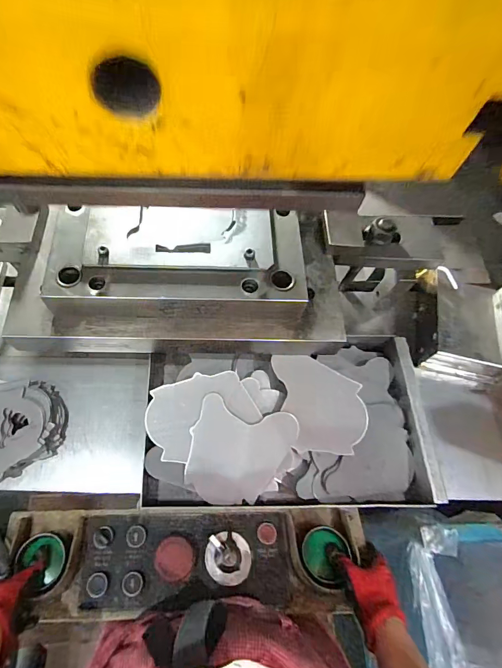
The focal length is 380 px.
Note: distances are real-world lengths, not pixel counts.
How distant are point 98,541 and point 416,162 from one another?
2.033 ft

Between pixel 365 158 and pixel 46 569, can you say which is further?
pixel 46 569

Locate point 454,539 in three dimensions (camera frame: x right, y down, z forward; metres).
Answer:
(0.456, 0.473, 0.940)

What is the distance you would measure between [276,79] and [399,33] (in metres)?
0.038

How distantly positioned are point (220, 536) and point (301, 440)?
0.687 feet

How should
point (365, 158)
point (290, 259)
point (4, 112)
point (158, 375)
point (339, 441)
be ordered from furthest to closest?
1. point (158, 375)
2. point (339, 441)
3. point (290, 259)
4. point (365, 158)
5. point (4, 112)

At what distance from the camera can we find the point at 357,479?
21.14 inches

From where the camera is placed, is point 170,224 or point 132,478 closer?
point 170,224

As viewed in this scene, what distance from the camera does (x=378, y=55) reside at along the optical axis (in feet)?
0.414

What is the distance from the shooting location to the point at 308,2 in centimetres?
10.9

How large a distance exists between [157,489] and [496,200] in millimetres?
2397

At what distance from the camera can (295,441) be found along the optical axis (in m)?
0.520

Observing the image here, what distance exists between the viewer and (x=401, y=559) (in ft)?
3.014

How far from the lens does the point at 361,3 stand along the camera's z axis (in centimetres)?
11.1

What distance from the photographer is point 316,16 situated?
112mm

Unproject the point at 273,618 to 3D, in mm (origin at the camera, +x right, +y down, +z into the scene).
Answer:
(23, 358, 488)

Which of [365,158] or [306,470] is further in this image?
[306,470]

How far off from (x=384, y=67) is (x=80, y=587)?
68.5 cm

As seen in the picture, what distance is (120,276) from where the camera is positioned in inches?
17.36

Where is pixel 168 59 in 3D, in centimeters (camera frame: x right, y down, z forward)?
(-2.8, -9.0, 11.9)

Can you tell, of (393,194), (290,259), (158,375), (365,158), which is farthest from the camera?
(393,194)

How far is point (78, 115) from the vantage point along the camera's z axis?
0.432ft

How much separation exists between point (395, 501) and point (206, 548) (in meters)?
0.285
